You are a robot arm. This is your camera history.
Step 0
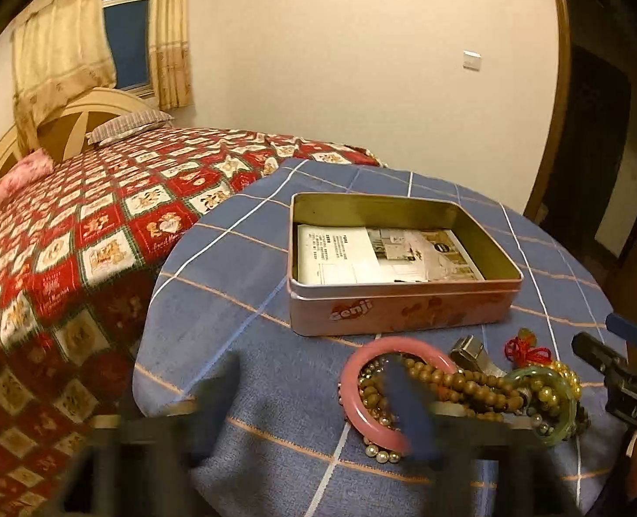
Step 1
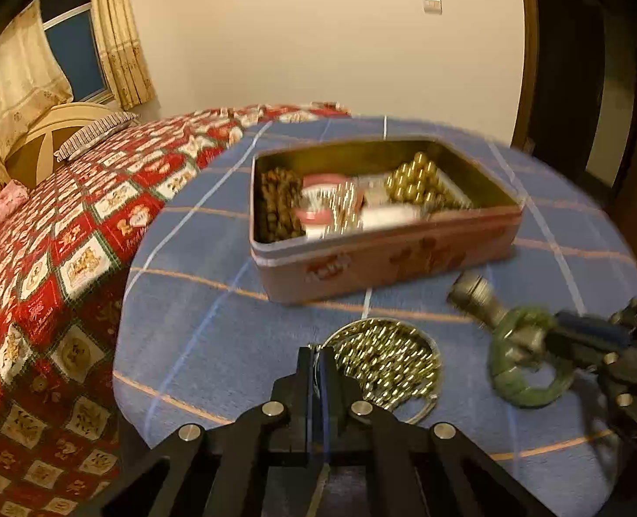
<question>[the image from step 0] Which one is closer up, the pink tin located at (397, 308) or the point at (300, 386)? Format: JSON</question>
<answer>{"value": "point at (300, 386)"}</answer>
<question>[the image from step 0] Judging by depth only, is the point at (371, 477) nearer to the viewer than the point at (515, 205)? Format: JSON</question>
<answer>{"value": true}</answer>
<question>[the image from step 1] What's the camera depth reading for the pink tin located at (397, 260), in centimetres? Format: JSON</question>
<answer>{"value_cm": 16.2}</answer>
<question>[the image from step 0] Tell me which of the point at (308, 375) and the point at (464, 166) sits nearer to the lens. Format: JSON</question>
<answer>{"value": "point at (308, 375)"}</answer>
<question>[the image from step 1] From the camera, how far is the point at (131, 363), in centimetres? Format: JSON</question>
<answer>{"value_cm": 12.8}</answer>
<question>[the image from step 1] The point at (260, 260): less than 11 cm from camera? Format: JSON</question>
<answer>{"value": false}</answer>
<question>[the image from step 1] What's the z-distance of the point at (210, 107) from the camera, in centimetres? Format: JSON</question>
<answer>{"value_cm": 199.6}</answer>
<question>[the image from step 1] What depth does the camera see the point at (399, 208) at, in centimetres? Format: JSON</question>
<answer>{"value_cm": 24.0}</answer>
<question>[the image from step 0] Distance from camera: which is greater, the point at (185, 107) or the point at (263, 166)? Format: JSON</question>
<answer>{"value": "point at (185, 107)"}</answer>
